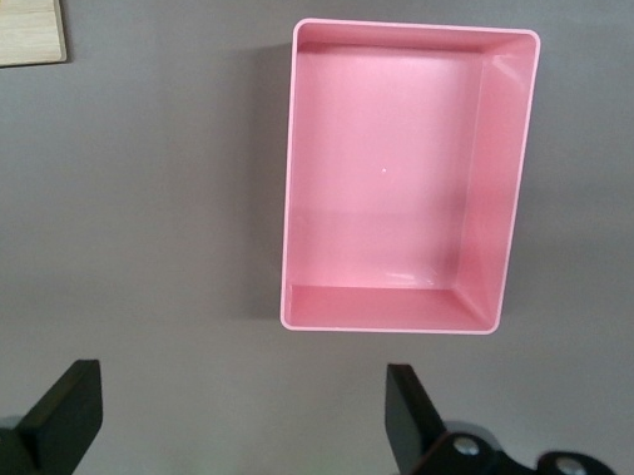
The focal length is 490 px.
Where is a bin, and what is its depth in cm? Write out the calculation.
Position in the image: (508, 183)
Edge pixels: (287, 173), (518, 185)
Apparent span = sqrt((518 - 287)^2 + (185 - 173)^2) = 231 px
Physical span ≈ 25.3 cm
Distance from the camera = focal length * physical span / apparent span = 490 * 25.3 / 231 = 53.7 cm
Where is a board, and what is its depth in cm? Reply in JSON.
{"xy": [3, 30], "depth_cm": 53.6}
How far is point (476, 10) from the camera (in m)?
0.55
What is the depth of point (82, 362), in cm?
15.2
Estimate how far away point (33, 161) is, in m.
0.58
